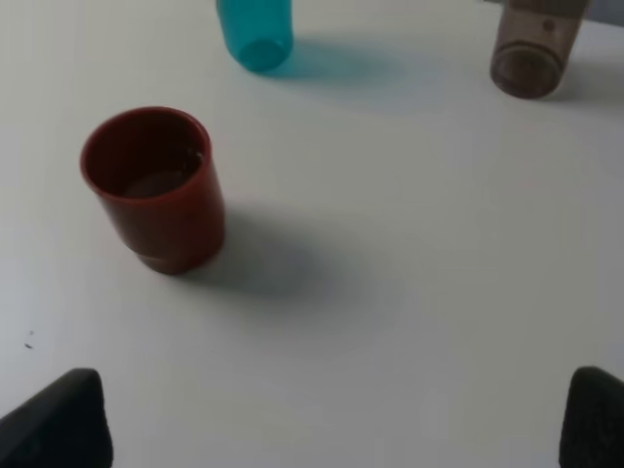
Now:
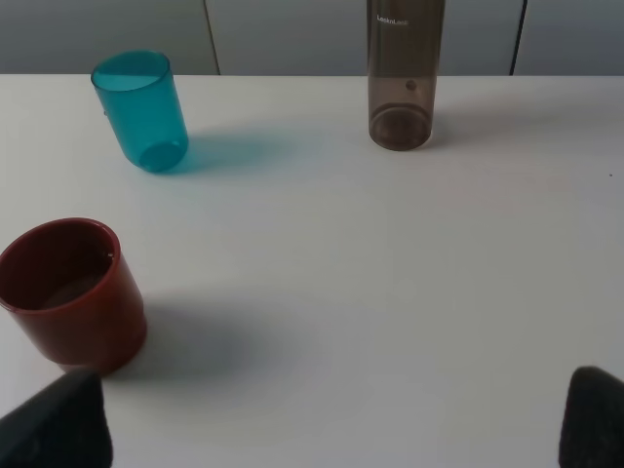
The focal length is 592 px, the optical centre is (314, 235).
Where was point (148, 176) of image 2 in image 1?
[246, 74]
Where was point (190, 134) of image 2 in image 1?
[296, 35]
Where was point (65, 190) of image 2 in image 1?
[162, 73]
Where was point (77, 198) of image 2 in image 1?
[172, 84]
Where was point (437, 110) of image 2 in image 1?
[572, 59]
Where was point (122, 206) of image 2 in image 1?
[216, 101]
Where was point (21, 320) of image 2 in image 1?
[106, 204]
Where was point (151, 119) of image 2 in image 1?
[262, 13]
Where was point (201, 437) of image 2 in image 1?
[259, 355]
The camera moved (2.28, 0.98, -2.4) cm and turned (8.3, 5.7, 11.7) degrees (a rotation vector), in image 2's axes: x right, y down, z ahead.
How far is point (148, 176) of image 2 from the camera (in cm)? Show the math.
In image 1: (246, 74)
Lens distortion: small
Without the rotation = (246, 74) rotated by (-8.3, -5.7, -11.7) degrees = (166, 183)
Shift in x = 166 − 148 = 18 px
Pixels from centre = 166 − 314 = -148 px
Depth = (focal length × move right − pixels from centre × move ahead) / shift = (592 × 2.28 − (-148) × (-2.4)) / 18 = (1349.76 − 355.2) / 18 = 994.56 / 18 = 55.3 cm
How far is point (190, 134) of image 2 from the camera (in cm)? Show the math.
In image 1: (296, 35)
Lens distortion: small
Without the rotation = (296, 35) rotated by (-8.3, -5.7, -11.7) degrees = (208, 138)
Shift in x = 208 − 190 = 18 px
Pixels from centre = 208 − 314 = -106 px
Depth = (focal length × move right − pixels from centre × move ahead) / shift = (592 × 2.28 − (-106) × (-2.4)) / 18 = (1349.76 − 254.4) / 18 = 1095.36 / 18 = 60.9 cm
